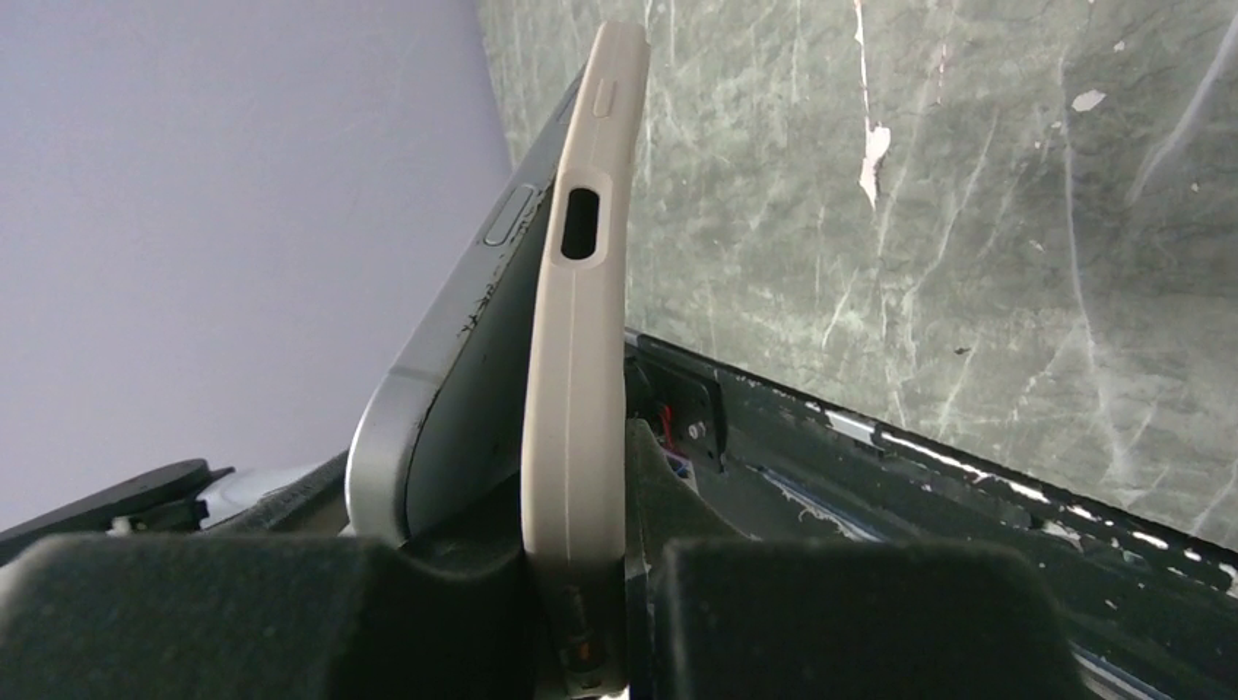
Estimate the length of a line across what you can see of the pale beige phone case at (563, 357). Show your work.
True span ≈ 1.2 cm
Endpoints: (531, 356), (621, 360)
Apparent span = √((621 − 531)² + (360 − 356)²) = 90 px
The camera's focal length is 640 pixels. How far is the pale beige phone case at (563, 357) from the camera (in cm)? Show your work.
Distance from the camera = focal length × true span / apparent span = 640 × 1.2 / 90 = 8.5 cm
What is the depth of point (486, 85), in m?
0.682
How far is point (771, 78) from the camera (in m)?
0.299
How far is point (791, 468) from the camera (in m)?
0.376
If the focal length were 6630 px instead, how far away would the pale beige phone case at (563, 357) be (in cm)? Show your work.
Distance from the camera = focal length × true span / apparent span = 6630 × 1.2 / 90 = 88.4 cm
